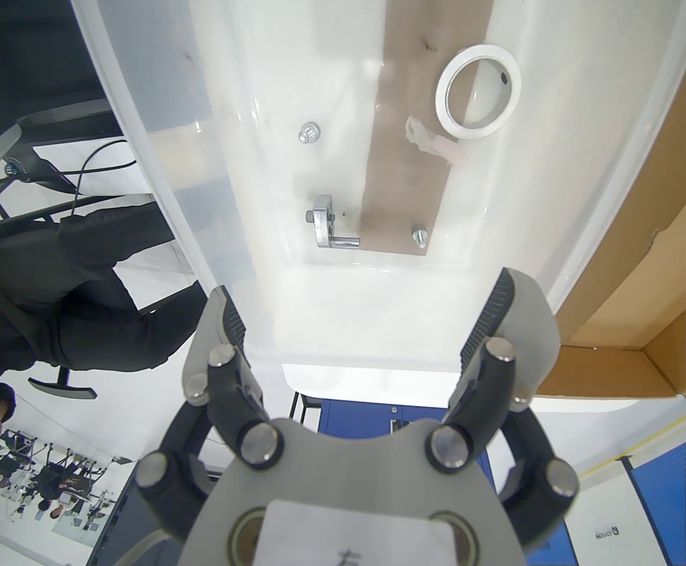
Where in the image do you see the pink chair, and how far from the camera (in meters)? Not visible
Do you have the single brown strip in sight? Yep
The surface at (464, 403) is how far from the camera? About 0.069 m
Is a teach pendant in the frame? Nope
